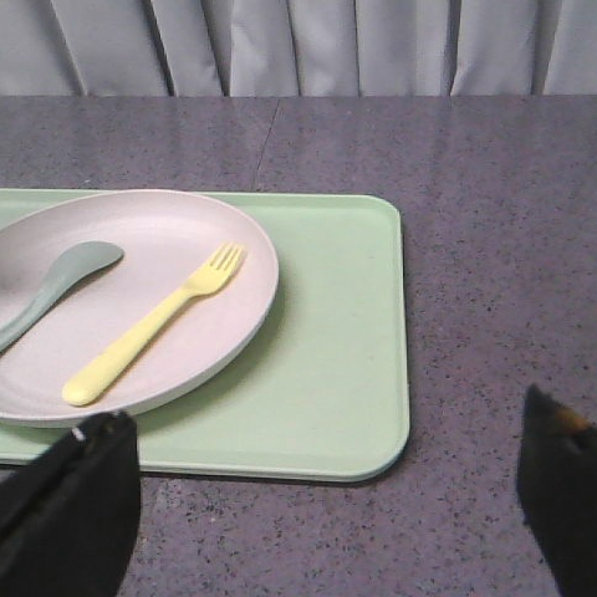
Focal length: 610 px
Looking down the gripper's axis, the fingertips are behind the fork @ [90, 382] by 22 centimetres.
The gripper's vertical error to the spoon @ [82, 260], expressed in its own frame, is 7 centimetres down.
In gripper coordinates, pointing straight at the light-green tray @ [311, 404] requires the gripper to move down.
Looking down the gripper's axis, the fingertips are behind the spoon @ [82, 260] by 32 centimetres.
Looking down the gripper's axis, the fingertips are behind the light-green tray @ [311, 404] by 21 centimetres.
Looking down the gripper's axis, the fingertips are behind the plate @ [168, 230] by 36 centimetres.
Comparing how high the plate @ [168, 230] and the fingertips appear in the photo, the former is higher.
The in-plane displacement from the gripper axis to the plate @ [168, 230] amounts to 12 centimetres left and 6 centimetres down.
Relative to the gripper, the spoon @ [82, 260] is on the left.
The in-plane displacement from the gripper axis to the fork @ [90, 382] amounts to 13 centimetres left and 11 centimetres down.
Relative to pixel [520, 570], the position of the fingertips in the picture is higher.
